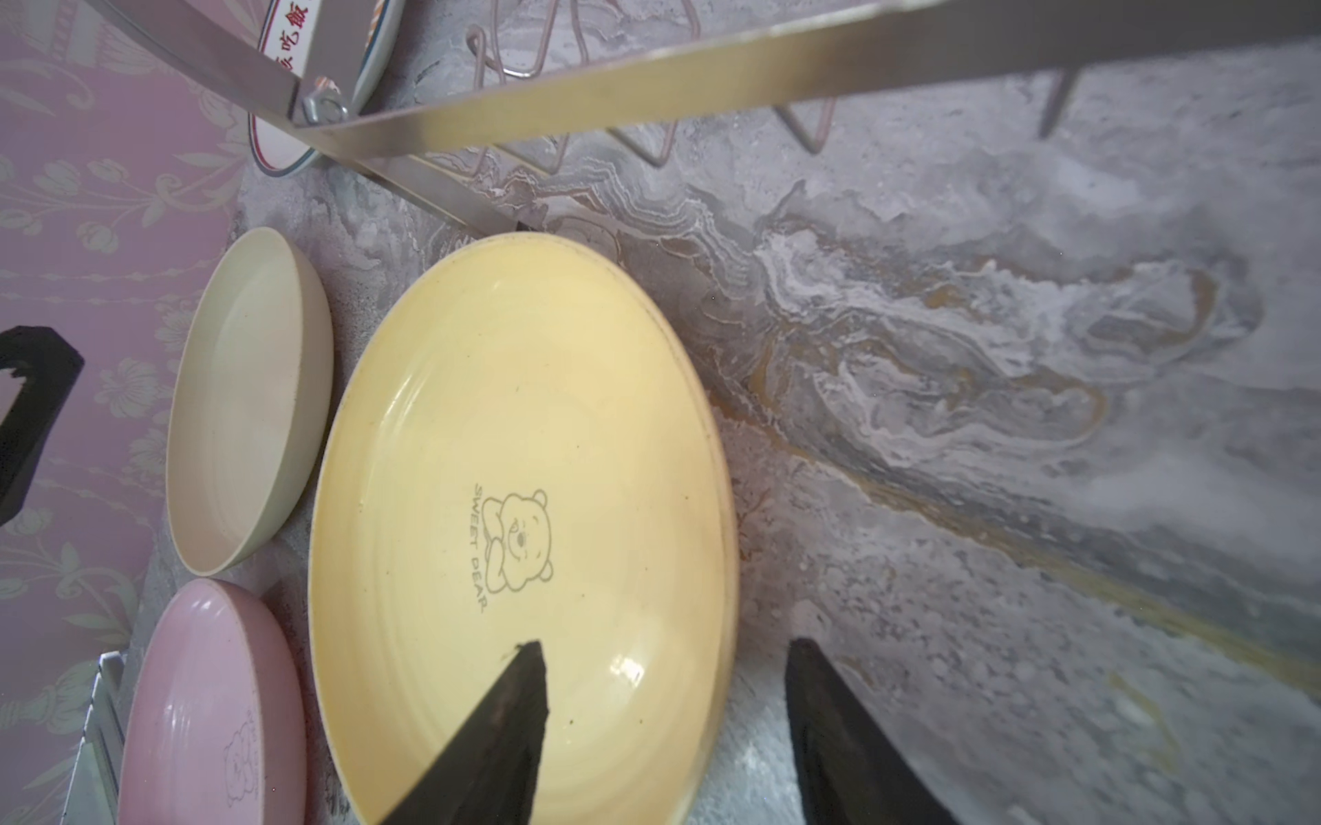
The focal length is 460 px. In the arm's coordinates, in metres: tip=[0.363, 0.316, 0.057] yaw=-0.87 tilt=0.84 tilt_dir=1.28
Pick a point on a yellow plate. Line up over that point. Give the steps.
Yellow plate: at (521, 500)
Spot straight below the gripper: (742, 626)
Offset right in the picture ≈ -0.084 m
Offset up in the picture ≈ 0.032 m
Picture right, in the arm's axes = (cos(yaw), sin(yaw)) = (cos(-0.87), sin(-0.87)) = (0.645, -0.764)
Picture up, in the arm's axes = (-sin(yaw), cos(yaw)) = (0.764, 0.645)
Move = offset right × picture right + offset up × picture up = -0.084 × (0.645, -0.764) + 0.032 × (0.764, 0.645) = (-0.030, 0.085) m
Goal = tip + move = (0.363, 0.316) + (-0.030, 0.085) = (0.333, 0.401) m
Distance to move = √((-0.030)² + 0.085²) = 0.090 m
Lined up already (within 0.02 m)? 0.090 ≥ 0.02, so no
